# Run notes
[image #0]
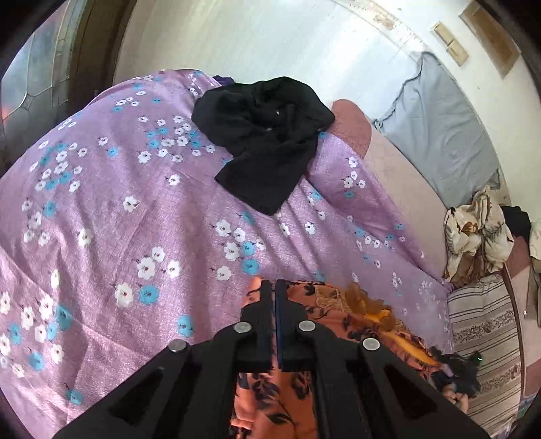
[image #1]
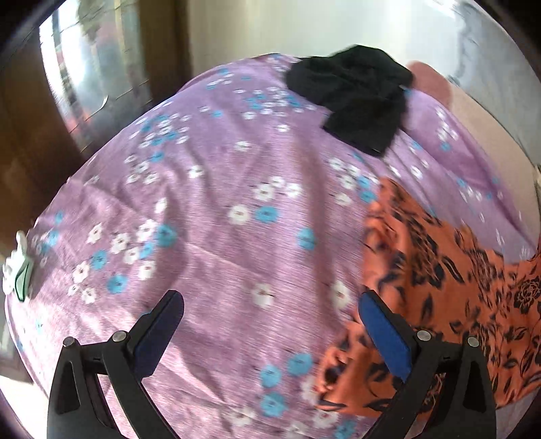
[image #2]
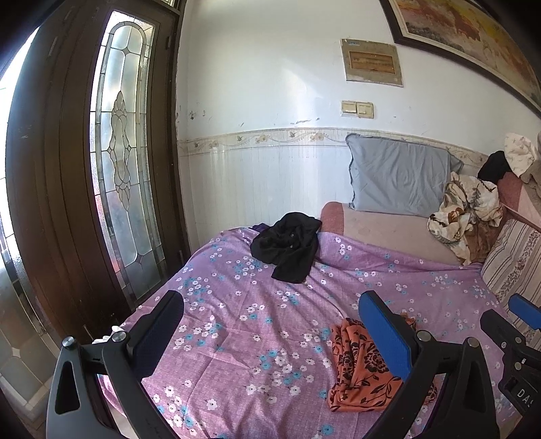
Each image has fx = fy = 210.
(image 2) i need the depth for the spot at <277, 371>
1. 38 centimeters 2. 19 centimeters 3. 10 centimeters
1
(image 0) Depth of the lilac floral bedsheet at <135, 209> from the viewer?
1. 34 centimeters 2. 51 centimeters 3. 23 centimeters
3
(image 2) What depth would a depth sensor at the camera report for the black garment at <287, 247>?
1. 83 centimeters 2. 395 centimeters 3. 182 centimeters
1
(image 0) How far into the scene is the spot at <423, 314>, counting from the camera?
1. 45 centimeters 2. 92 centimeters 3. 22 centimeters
1
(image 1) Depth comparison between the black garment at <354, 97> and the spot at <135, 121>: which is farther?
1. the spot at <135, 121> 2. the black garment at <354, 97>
1
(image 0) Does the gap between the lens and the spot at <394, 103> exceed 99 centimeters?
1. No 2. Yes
1
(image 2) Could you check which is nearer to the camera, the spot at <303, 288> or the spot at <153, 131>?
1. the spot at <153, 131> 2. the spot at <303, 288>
2
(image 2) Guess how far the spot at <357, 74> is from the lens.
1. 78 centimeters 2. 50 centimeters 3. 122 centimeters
1
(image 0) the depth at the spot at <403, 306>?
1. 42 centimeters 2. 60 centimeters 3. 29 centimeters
1
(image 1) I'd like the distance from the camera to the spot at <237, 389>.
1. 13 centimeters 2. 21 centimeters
1
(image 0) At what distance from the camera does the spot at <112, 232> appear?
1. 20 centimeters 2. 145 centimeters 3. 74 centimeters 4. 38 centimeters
1
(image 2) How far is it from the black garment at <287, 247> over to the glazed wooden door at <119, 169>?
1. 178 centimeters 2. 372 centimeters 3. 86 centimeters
3
